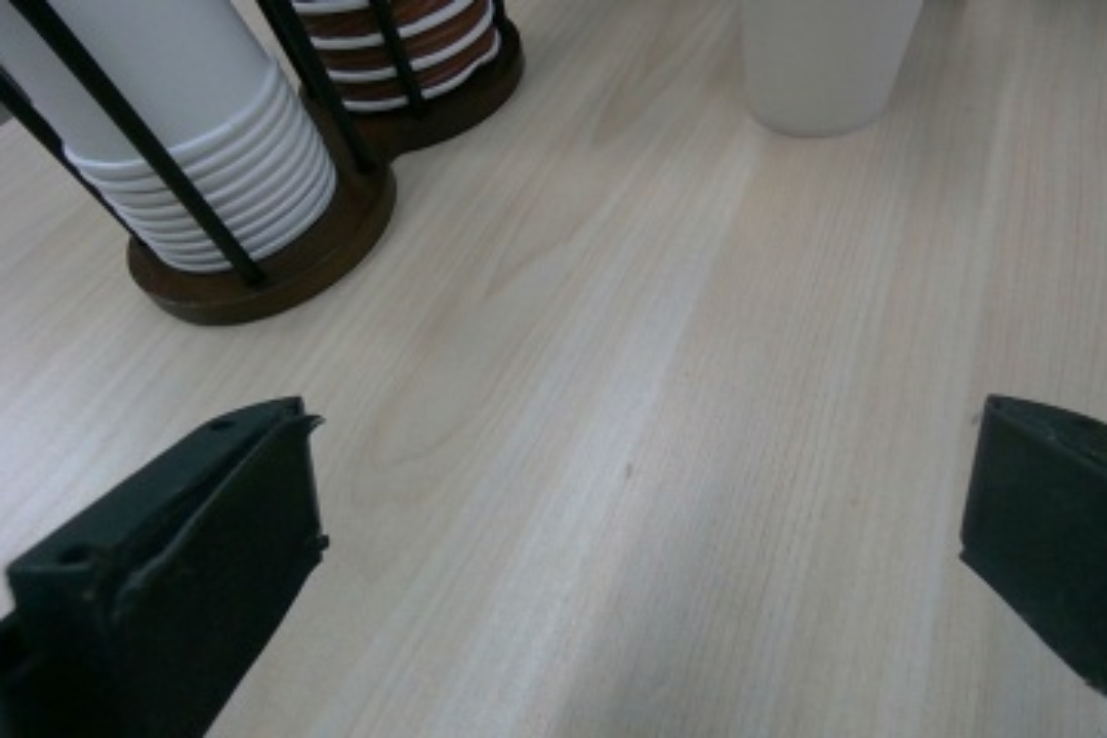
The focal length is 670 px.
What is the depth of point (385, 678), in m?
0.161
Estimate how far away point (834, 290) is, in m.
0.210
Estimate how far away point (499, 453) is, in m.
0.193
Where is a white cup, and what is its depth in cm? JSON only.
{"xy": [825, 47], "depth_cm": 22.2}
